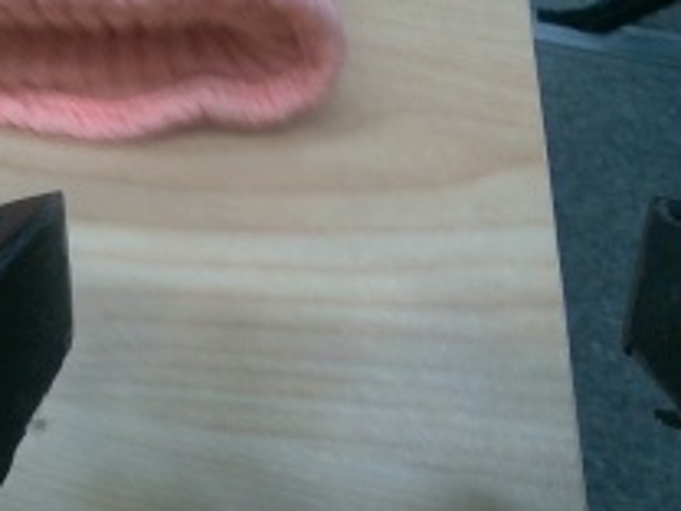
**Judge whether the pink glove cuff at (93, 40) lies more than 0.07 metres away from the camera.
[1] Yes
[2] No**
1

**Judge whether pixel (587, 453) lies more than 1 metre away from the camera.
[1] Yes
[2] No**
2

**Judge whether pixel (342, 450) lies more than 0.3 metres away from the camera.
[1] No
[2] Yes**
1

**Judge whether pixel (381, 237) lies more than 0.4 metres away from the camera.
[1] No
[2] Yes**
1

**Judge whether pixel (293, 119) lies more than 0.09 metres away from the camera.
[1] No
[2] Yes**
2

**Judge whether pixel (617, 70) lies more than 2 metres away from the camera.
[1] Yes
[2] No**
2

